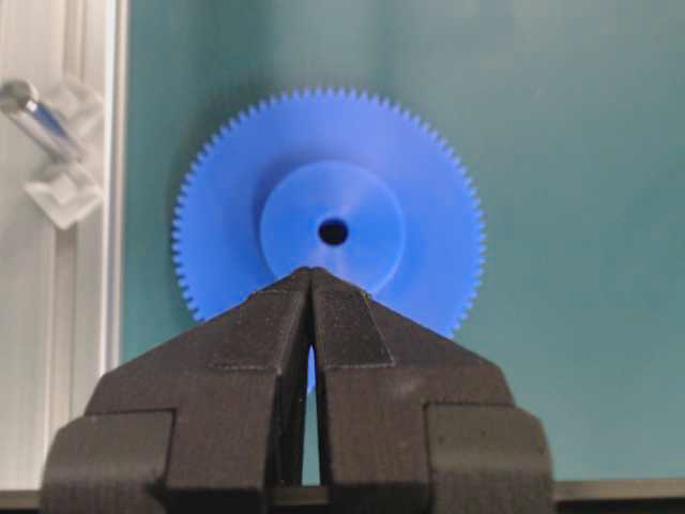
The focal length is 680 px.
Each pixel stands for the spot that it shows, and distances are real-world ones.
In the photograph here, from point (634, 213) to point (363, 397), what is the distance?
0.248 meters

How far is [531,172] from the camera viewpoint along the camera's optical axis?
298 mm

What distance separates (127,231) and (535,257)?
0.563ft

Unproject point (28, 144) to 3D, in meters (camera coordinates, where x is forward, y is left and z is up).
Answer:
(0.257, 0.114, 0.041)

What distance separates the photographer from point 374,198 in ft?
0.885

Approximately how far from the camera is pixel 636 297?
0.957 feet

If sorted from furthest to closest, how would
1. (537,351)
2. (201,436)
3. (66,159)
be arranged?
(537,351), (66,159), (201,436)

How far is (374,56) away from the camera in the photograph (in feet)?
0.993

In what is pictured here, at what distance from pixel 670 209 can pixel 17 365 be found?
278mm

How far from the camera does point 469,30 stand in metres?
0.308

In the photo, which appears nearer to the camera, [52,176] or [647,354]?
[52,176]

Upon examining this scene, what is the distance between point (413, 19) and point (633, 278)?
150 mm

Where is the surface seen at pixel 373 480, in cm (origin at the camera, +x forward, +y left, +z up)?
(7.8, -0.5, -2.6)

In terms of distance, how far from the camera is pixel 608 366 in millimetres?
285

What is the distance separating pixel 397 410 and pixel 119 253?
207 mm

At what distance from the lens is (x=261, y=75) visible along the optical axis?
29.7cm

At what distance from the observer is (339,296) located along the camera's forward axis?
136 mm

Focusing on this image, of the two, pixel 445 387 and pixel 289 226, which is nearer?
pixel 445 387

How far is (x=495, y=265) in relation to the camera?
0.289 m

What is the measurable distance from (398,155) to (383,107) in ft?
0.073

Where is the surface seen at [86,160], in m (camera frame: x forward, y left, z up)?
(0.260, 0.093, 0.035)

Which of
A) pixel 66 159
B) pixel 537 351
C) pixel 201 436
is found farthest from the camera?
pixel 537 351

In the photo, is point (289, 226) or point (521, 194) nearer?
point (289, 226)
